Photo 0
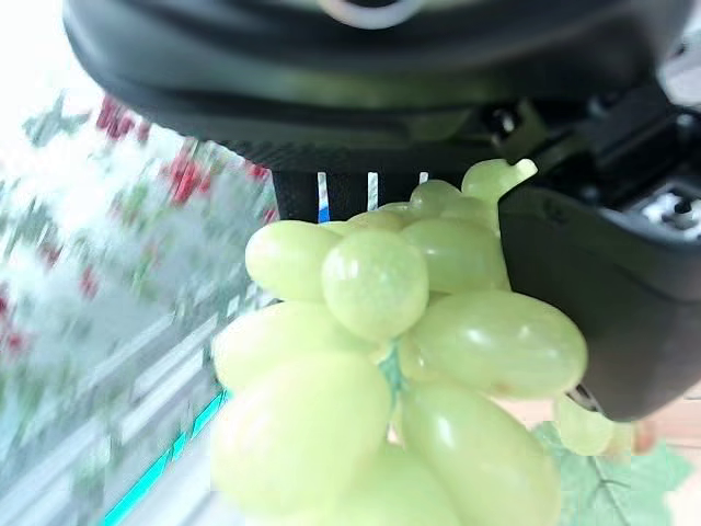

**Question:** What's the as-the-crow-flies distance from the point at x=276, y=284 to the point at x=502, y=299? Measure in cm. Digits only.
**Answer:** 4.9

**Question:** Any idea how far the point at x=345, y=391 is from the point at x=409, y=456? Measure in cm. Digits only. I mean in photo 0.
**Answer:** 1.9

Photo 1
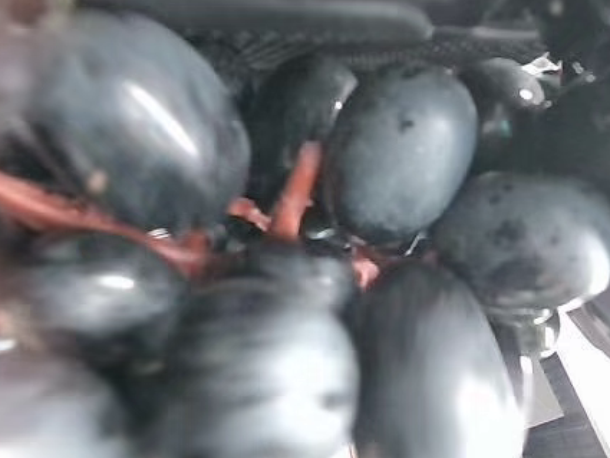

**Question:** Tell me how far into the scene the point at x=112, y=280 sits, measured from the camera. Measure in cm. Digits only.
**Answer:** 6.9

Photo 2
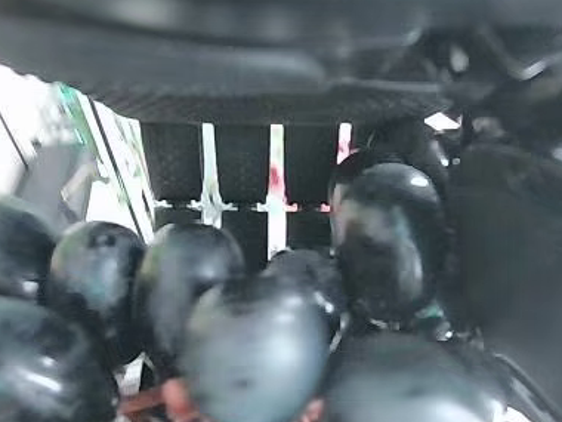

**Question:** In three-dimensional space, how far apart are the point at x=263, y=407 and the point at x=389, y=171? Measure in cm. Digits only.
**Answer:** 4.0

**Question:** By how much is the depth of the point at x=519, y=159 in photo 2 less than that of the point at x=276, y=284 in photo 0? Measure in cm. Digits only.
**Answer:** 2.1

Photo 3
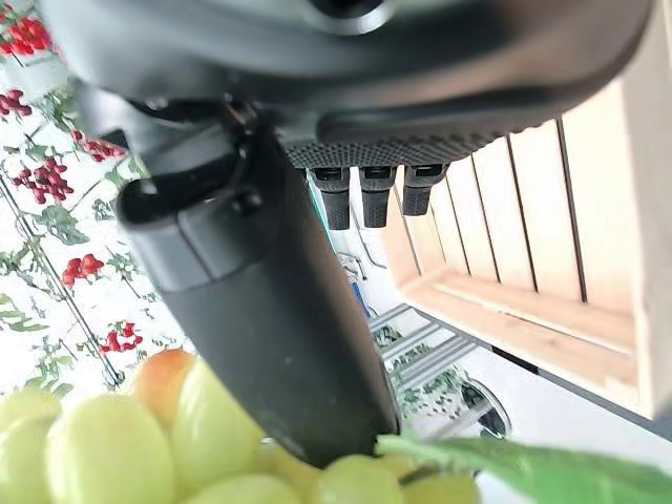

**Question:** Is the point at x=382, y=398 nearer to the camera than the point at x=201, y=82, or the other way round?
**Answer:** point at x=201, y=82

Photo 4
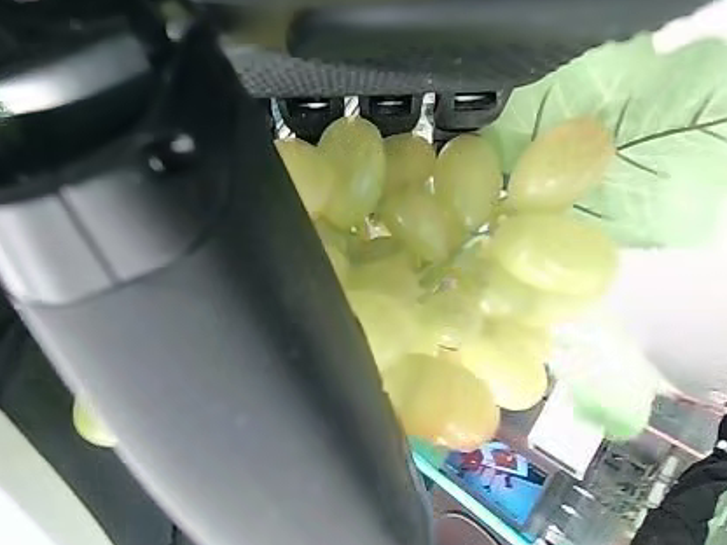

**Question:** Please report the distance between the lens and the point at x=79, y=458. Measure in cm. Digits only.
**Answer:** 13.3

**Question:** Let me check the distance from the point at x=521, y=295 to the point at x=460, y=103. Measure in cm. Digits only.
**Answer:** 5.0

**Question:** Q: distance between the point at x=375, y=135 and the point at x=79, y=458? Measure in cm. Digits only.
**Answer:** 11.2

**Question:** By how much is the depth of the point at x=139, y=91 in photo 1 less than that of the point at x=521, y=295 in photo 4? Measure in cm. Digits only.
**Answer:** 6.7

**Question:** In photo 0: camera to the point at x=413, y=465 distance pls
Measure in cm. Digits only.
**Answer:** 6.1

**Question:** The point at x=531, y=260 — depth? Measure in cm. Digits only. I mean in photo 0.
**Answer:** 6.8

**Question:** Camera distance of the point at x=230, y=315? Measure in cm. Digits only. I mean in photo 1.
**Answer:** 6.7

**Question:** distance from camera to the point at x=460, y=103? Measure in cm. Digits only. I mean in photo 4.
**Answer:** 13.1

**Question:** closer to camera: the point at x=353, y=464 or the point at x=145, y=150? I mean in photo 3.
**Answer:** point at x=145, y=150

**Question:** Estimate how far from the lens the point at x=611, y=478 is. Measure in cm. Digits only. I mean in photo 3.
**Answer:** 10.3

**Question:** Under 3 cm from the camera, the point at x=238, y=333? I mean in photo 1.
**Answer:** nope

